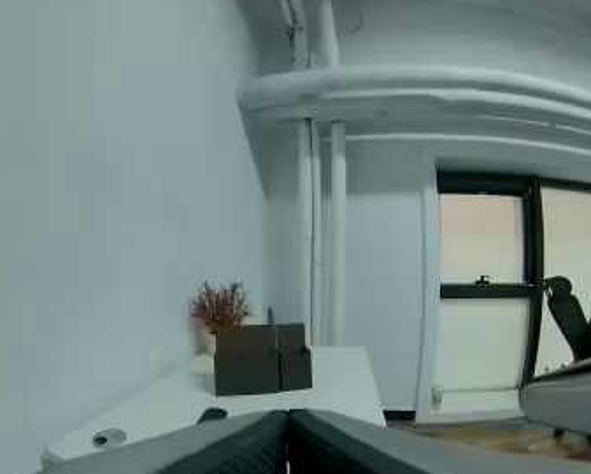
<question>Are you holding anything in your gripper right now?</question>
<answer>No, nothing visible</answer>
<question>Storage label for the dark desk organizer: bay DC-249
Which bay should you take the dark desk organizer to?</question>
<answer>DC-249</answer>
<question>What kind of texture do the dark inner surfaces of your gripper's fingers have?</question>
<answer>A fine, textured grid</answer>
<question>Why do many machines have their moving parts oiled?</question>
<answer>Oil reduces friction between the moving parts, so they wear less and run more smoothly.</answer>
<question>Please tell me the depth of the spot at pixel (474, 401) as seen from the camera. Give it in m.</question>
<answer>1.6 m</answer>
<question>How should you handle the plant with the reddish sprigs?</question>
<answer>Gently, by its pot, keeping it upright</answer>
